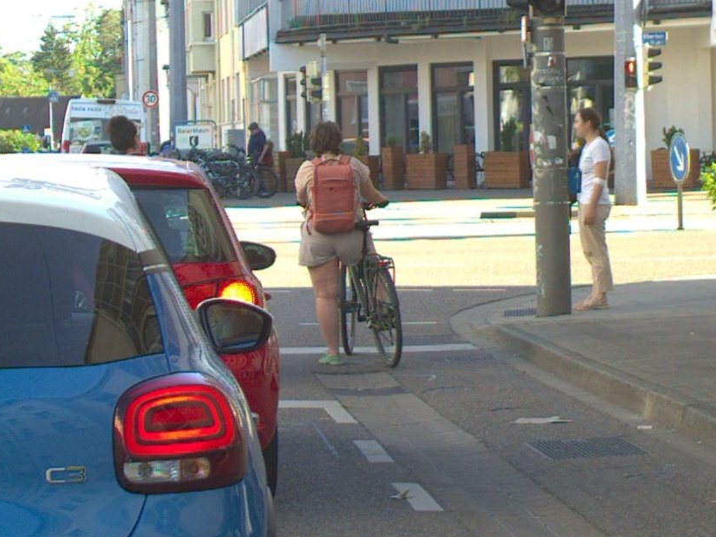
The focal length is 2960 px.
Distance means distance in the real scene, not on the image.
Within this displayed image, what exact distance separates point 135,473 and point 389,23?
64.0m

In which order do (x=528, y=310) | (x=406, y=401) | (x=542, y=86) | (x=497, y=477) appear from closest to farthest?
1. (x=497, y=477)
2. (x=406, y=401)
3. (x=528, y=310)
4. (x=542, y=86)

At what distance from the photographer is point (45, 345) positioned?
5866 millimetres

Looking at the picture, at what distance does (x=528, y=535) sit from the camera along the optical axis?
11.9 meters

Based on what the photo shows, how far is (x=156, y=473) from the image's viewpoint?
18.9 feet

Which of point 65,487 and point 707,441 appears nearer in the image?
point 65,487

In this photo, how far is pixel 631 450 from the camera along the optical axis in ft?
47.9

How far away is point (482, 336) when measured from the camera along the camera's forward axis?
22797mm

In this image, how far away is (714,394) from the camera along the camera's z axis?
52.1ft

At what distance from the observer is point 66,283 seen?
5.71 m

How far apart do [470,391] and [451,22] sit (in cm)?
4948

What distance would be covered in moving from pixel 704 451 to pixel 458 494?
1.88 metres

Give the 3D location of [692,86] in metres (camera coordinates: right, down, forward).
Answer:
(7.63, -4.12, 67.70)

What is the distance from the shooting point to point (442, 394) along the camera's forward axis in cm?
1842

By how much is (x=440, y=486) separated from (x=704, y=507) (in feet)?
5.19

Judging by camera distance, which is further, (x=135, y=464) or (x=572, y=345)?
(x=572, y=345)

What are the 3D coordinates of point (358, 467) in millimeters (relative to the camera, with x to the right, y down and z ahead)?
(5, 944, 14200)

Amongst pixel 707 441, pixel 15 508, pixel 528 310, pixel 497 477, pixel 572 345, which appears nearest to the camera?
pixel 15 508

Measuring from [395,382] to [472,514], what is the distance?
22.5 feet

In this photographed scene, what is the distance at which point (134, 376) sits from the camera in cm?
580

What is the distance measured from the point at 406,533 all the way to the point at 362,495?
1.29 meters

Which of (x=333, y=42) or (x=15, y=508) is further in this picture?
(x=333, y=42)

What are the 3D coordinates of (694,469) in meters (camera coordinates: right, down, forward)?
(1.55, 0.91, 13.68)
